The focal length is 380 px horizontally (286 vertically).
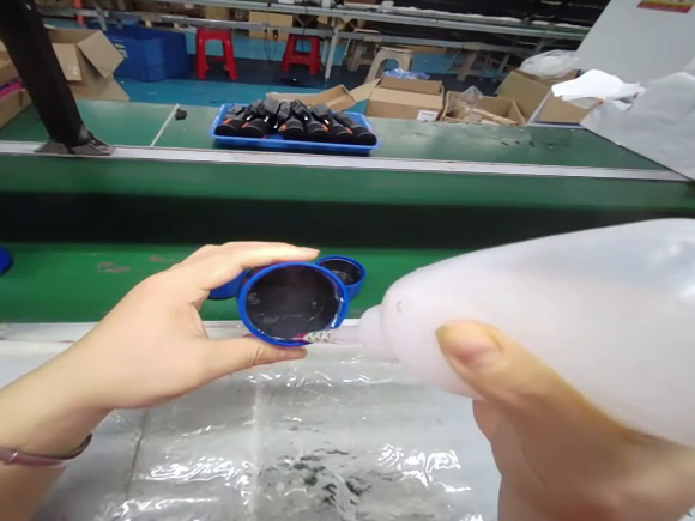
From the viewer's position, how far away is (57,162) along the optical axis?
1.865ft

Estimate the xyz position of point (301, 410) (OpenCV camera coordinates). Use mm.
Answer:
(-40, 160, 325)

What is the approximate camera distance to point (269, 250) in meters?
0.197

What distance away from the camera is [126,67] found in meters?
2.677

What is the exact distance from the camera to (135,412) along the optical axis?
0.296 meters

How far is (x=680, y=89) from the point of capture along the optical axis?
0.845m

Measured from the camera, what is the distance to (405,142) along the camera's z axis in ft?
2.655

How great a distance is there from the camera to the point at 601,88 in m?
1.044

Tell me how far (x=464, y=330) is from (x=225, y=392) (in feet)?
0.907

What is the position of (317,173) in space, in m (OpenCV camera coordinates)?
(-0.054, -0.204, 0.644)

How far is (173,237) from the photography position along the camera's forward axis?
0.776 meters

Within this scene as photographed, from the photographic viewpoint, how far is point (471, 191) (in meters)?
0.771

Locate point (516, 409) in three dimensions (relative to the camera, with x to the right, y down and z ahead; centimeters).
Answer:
(4.3, 5.1, 11.0)
